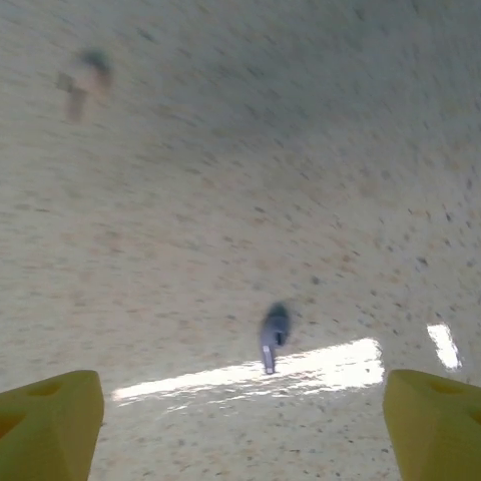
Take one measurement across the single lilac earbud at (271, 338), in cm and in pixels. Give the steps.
Actual span ≈ 3.2 cm
Opposite edges: (263, 363), (283, 304)
Apparent span = √((283 - 263)² + (363 - 304)²) = 62 px
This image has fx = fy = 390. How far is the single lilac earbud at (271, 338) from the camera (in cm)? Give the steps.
Depth = focal length × actual span / apparent span = 390 × 3.2 / 62 = 20.1 cm
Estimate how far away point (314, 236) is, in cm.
18.8
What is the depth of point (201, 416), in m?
0.212
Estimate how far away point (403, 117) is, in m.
0.175
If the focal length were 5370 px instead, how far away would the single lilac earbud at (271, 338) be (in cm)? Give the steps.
Depth = focal length × actual span / apparent span = 5370 × 3.2 / 62 = 277.2 cm
